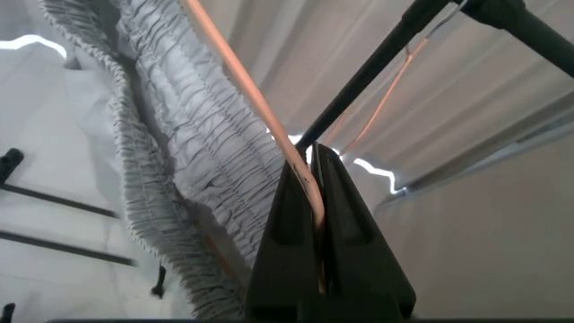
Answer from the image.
- Please tell me the depth of the point at <447, 282> as seen from the camera. Measure in meters. Digits only.
= 1.094
- i need the depth for the point at <560, 87>
Measure in meters. Digits only.
= 1.002
- Which is further off, the point at <82, 150> or the point at <81, 276>?
= point at <82, 150>
- Estimate how far the point at <81, 276> lies from the point at <82, 150> in the physical scene. Measure in meters. Digits only.
= 0.460
- Say the depth of the point at <447, 190>. Measure in meters. Digits only.
= 1.223
- quick q: the point at <403, 131> under 3 m from the cam?
= yes
- What is the distance between the camera and the point at <400, 167>? Measure in meters. Digits only.
= 1.584
